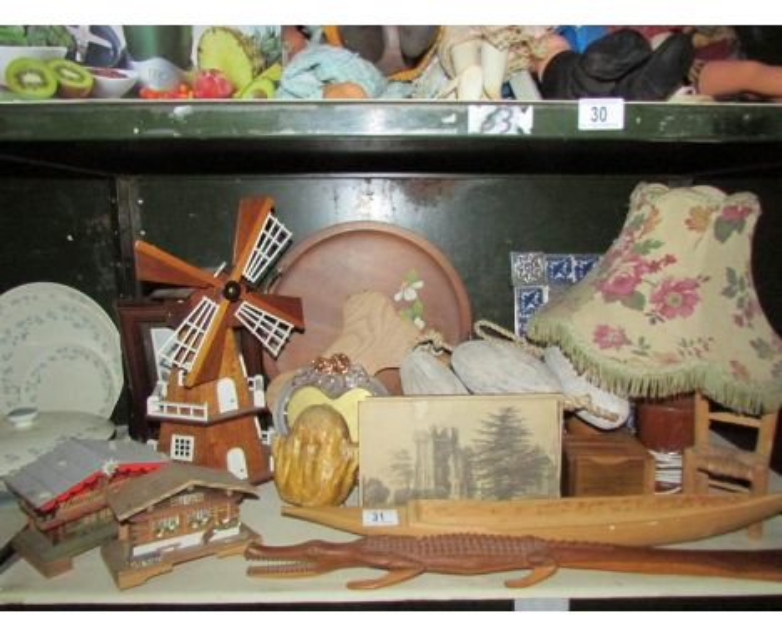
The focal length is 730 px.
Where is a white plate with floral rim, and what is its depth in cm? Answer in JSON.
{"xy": [69, 383], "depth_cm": 112.9}
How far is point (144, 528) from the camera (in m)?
0.81
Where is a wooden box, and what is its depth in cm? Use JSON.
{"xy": [605, 466], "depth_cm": 88.7}
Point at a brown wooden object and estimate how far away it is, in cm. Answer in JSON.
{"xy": [213, 351], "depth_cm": 93.7}
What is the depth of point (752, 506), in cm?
84.9
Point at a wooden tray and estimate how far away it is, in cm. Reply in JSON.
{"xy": [360, 273], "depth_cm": 115.6}
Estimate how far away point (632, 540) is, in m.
0.84
